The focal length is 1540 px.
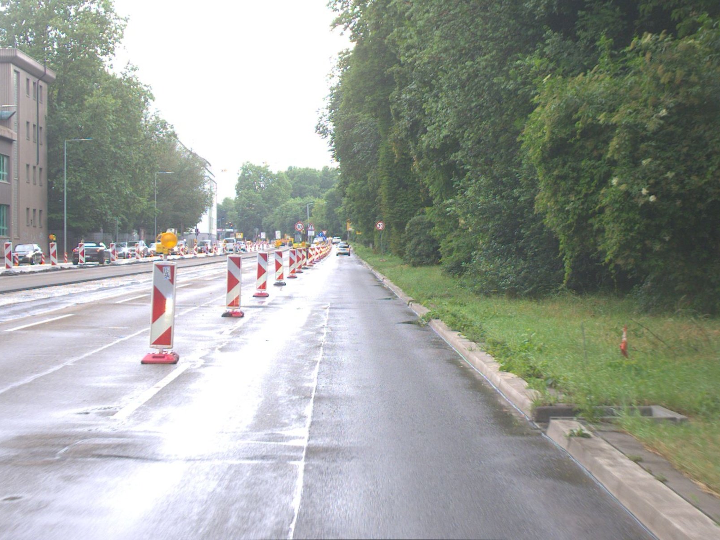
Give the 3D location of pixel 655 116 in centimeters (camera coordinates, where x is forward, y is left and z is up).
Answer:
(2509, -482, 248)

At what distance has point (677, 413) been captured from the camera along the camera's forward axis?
1303cm

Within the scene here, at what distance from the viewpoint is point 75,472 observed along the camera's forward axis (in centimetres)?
1008

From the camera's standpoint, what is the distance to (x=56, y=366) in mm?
18204

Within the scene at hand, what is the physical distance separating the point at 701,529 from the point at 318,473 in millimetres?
3167

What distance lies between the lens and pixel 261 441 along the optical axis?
1155cm

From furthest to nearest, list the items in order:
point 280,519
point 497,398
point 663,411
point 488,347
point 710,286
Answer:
point 710,286 → point 488,347 → point 497,398 → point 663,411 → point 280,519

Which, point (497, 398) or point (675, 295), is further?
point (675, 295)

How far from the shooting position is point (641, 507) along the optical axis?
340 inches

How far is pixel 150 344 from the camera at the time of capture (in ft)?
72.2

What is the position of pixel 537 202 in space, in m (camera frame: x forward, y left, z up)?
(33.04, -3.80, 1.44)

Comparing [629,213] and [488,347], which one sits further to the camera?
[629,213]

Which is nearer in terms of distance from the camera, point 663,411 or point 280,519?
point 280,519

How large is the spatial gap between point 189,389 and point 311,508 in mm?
7070

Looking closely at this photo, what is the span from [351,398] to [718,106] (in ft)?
42.2

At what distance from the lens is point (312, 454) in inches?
438

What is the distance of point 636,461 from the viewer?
10074mm

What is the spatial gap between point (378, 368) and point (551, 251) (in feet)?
50.7

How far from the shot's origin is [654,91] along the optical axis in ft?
84.9

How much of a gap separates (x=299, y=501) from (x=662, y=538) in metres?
2.20

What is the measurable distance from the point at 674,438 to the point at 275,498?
3.11 meters

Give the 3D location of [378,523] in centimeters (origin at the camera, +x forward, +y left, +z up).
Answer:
(844, -10, -138)

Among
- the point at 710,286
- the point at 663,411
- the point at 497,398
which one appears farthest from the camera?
the point at 710,286
